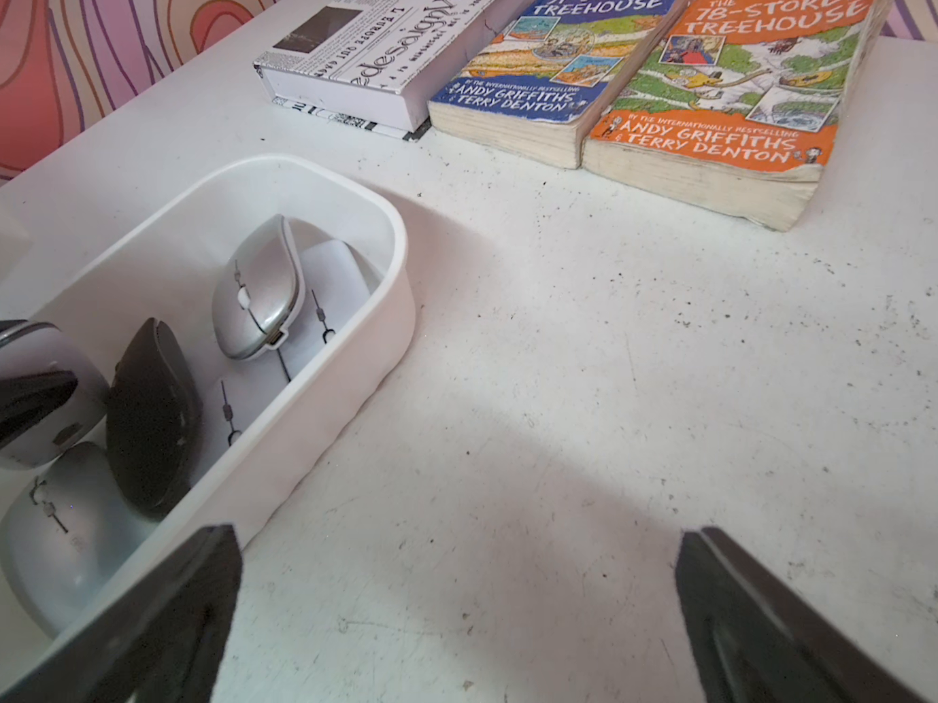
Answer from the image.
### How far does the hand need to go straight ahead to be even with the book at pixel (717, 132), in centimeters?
about 22.6 centimetres

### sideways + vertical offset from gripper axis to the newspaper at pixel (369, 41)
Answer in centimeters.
9.1 centimetres to the left and 9.3 centimetres up

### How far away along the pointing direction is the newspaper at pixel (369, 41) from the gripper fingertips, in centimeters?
about 39.3 centimetres

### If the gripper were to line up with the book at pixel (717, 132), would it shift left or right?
right

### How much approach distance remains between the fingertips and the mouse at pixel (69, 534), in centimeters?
about 8.0 centimetres

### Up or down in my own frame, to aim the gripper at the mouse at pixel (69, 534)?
down

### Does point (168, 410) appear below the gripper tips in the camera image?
no

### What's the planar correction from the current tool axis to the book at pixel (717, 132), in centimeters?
14.9 centimetres to the right and 4.6 centimetres up

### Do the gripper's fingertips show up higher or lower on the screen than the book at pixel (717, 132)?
lower

